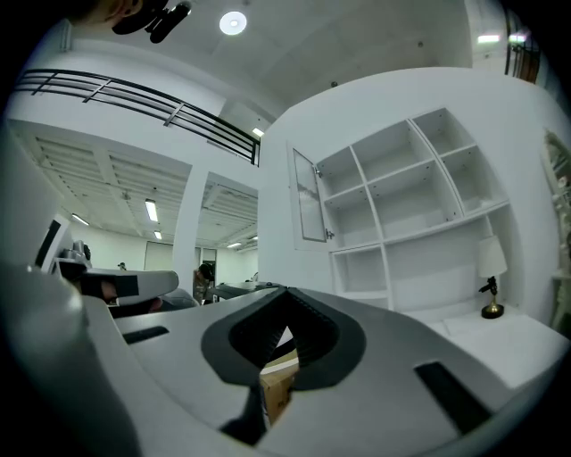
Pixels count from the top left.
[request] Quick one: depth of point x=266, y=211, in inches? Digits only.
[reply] 67.9
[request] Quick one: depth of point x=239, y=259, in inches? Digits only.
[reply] 260.2
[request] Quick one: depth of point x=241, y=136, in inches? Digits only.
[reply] 98.3
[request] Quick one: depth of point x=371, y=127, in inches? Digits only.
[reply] 35.4
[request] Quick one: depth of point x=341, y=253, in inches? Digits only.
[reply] 27.3
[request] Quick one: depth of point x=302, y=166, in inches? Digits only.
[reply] 29.8
